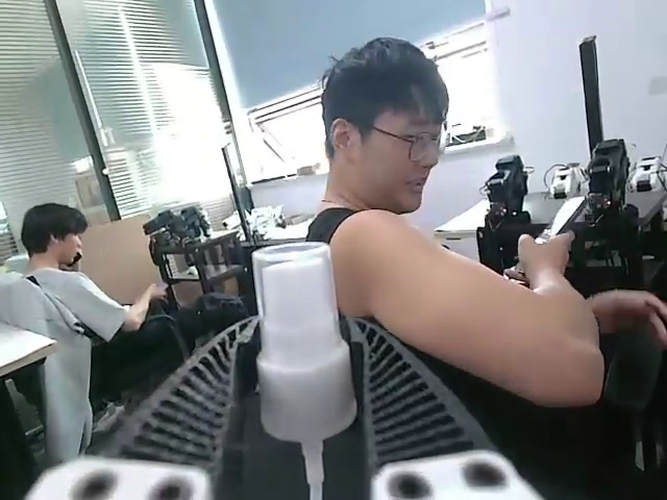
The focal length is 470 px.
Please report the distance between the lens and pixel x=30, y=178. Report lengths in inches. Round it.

106 in.

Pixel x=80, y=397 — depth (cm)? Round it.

Looks like 180 cm.

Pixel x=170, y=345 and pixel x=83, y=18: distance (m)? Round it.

Around 2.04 m.

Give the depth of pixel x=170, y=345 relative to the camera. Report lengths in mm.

Looks like 2140 mm.

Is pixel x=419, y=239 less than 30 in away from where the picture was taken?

yes

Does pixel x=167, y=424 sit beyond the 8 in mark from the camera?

no

